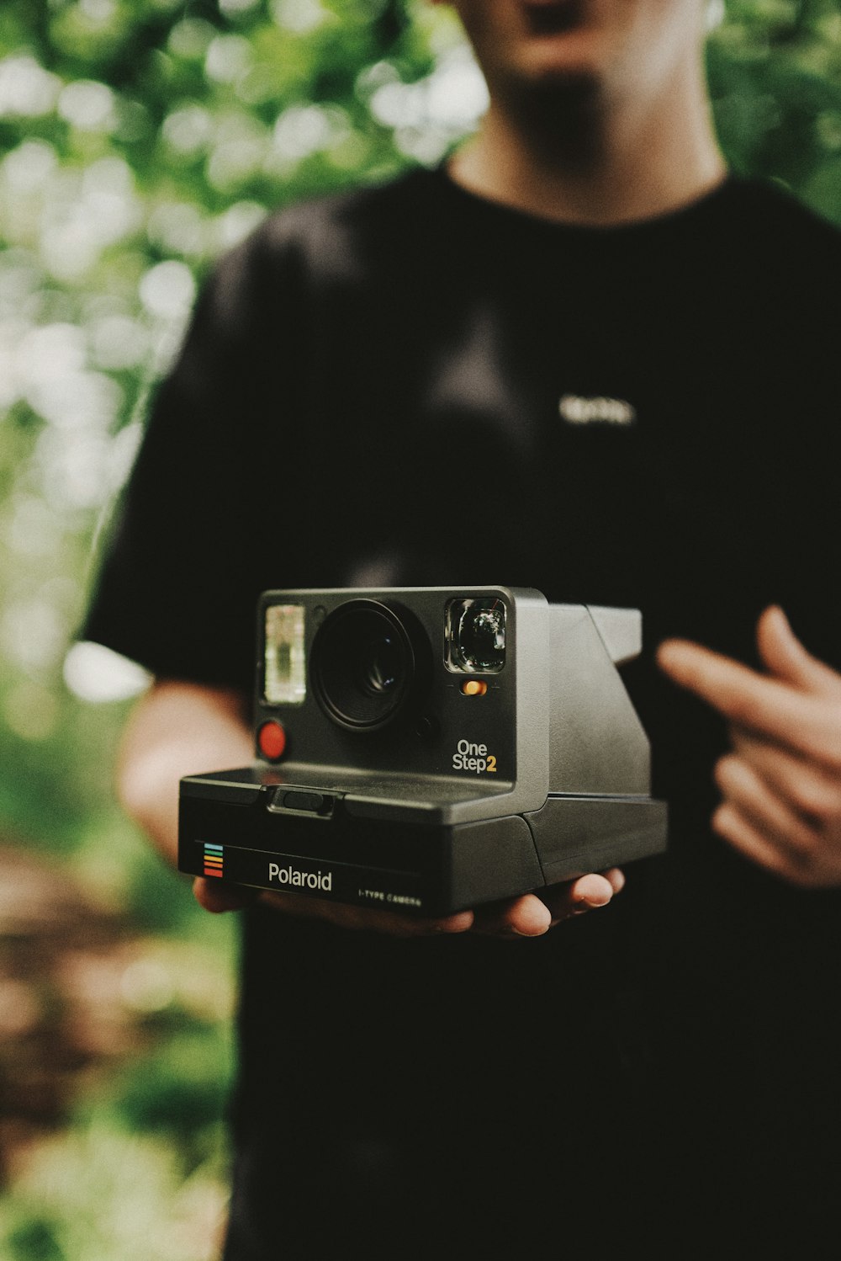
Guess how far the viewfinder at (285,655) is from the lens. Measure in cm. 39.5 cm
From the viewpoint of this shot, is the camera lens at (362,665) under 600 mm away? Yes
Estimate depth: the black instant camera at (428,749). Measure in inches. 14.4 in
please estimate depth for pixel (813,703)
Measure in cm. 41.2 cm
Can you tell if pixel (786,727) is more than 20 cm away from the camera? Yes
